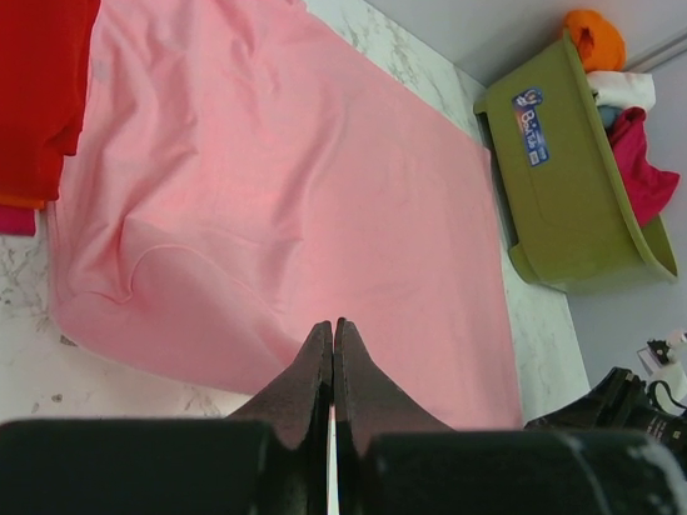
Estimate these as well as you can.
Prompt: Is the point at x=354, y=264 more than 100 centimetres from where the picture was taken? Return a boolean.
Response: false

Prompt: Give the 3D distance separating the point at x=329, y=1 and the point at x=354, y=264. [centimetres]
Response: They're about 35.0 centimetres apart.

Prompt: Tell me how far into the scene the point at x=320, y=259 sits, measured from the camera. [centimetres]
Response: About 45.1 centimetres from the camera.

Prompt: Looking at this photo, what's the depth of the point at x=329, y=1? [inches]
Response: That's 24.1 inches.

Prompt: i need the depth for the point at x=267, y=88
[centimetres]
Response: Roughly 47.8 centimetres.

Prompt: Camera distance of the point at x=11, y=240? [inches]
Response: About 11.1 inches from the camera.

